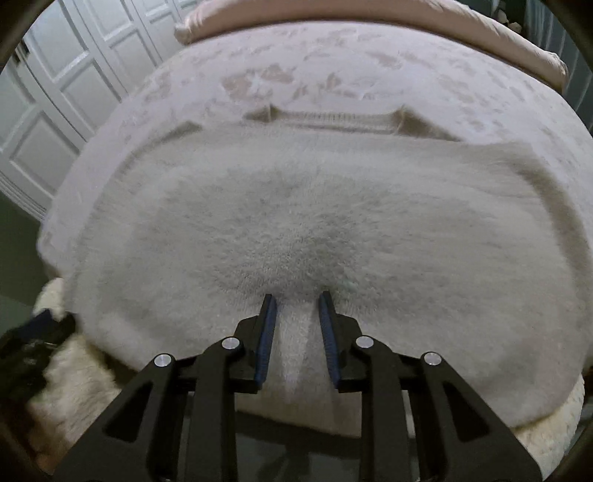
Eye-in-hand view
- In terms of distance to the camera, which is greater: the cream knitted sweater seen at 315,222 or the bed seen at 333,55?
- I think the bed.
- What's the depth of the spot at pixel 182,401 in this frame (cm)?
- Looks like 6.0 cm.
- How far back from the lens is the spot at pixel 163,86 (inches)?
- Its depth is about 14.8 in.
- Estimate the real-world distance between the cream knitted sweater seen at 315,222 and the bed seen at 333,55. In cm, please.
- Just about 36.4 cm.
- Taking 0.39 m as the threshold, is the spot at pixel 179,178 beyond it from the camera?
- no
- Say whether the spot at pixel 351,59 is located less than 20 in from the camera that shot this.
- yes
